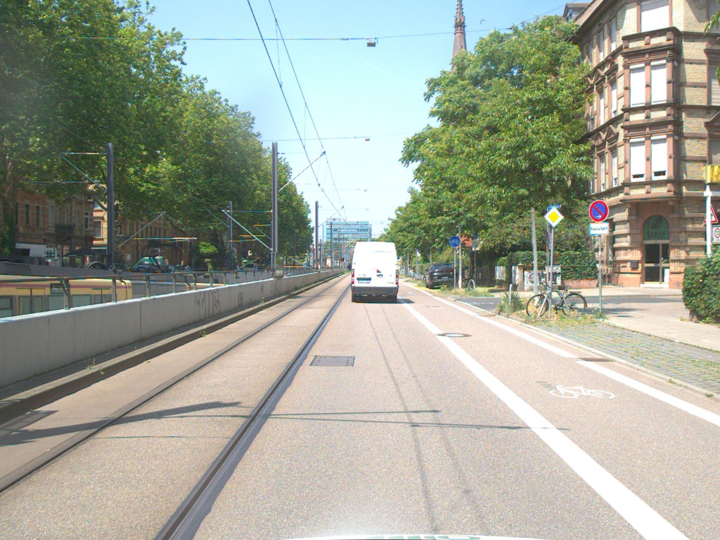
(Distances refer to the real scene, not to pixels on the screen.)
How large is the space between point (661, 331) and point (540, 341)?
2.98 meters

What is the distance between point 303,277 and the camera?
50151mm

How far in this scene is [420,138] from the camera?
47.3 metres

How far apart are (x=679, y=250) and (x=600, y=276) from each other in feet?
21.3

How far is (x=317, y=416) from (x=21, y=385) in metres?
3.71

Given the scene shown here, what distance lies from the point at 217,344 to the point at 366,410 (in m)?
7.29

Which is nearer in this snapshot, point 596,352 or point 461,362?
point 461,362

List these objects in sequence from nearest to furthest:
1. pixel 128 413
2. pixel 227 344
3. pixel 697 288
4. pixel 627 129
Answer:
1. pixel 128 413
2. pixel 227 344
3. pixel 697 288
4. pixel 627 129

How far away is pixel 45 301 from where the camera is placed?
1955cm

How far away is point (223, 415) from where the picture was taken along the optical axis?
7.55 metres

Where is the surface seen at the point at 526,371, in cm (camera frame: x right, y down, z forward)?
(250, 145, 1083)

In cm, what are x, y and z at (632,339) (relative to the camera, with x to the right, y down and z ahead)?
(571, 139, 1505)

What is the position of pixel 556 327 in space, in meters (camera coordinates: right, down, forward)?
(4.98, 1.39, 18.20)

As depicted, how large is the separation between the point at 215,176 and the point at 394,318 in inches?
2420

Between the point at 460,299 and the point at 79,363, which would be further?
the point at 460,299

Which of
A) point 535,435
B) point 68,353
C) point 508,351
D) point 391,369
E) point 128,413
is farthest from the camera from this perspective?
point 508,351

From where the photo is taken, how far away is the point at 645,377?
1033 cm

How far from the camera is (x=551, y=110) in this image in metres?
22.3

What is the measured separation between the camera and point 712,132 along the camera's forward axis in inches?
1490

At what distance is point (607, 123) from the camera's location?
41946 mm

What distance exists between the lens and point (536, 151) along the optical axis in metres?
22.5

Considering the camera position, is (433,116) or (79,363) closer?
(79,363)

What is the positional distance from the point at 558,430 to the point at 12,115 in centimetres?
3983
